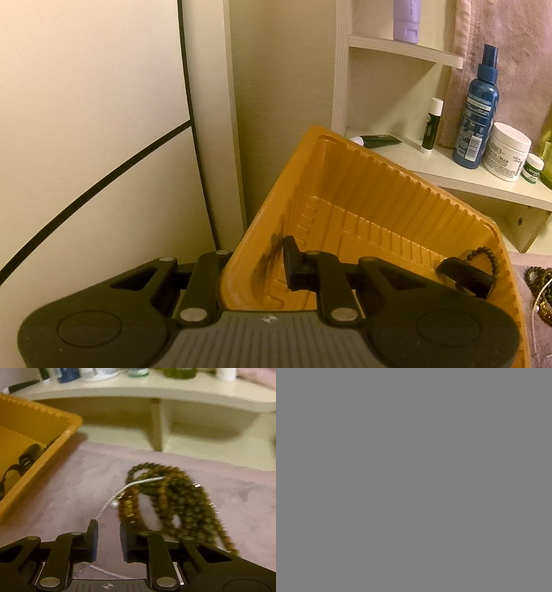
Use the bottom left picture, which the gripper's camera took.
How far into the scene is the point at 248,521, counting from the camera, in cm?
approximately 20.9cm
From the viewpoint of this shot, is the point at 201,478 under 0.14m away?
no
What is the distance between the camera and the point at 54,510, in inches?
approximately 9.7in
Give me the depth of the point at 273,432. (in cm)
approximately 30.5cm
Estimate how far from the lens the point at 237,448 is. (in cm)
approximately 31.1cm
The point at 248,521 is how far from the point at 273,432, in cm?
approximately 20.6cm
